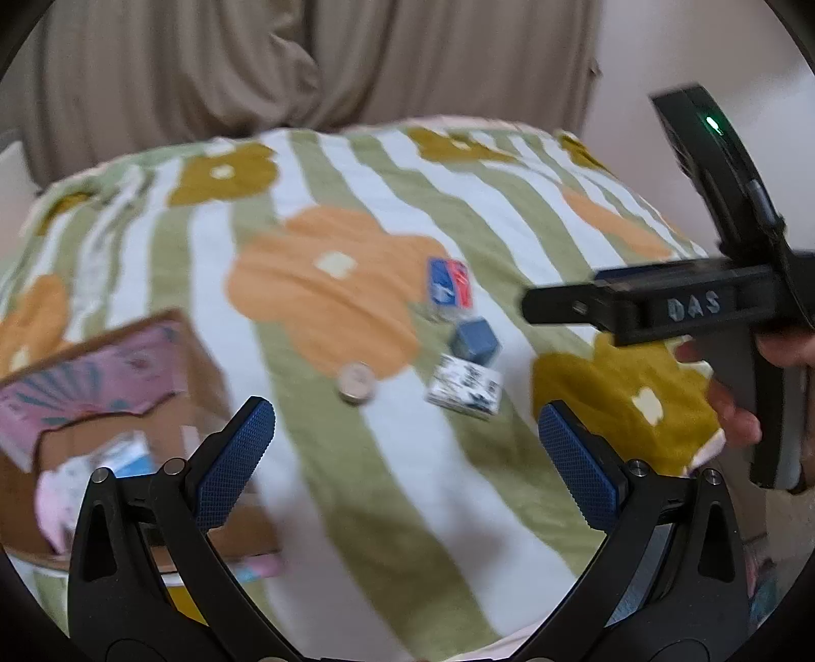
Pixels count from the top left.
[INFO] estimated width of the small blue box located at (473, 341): 4.6 cm
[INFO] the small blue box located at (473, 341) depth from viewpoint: 29.3 cm
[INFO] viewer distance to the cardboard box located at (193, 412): 14.0 cm
